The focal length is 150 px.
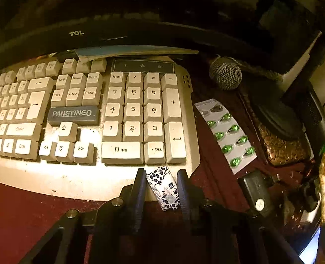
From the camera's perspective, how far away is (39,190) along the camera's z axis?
105 mm

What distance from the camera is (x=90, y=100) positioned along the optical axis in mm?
132

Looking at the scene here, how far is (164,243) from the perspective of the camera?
0.338ft

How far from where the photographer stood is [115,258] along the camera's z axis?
4.2 centimetres

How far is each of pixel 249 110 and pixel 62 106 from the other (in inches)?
9.16

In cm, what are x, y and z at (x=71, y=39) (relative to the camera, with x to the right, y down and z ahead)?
(-11.2, -11.5, 13.8)

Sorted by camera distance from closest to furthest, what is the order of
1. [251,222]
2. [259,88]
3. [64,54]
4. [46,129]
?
[251,222]
[46,129]
[64,54]
[259,88]

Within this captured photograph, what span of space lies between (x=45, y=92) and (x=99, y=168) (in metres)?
0.103

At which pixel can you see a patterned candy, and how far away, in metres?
(164, 188), 0.115 metres

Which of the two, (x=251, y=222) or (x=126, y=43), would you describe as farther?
(x=126, y=43)

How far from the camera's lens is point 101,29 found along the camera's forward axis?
0.138 meters

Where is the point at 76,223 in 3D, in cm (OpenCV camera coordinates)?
(-4.3, 4.6, 5.8)

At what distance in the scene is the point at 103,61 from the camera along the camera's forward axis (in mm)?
151

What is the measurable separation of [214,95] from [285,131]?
0.377 feet

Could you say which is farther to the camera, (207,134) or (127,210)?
(207,134)

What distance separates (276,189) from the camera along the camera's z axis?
14.0cm

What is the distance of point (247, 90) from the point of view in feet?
0.667

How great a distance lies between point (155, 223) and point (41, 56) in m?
0.248
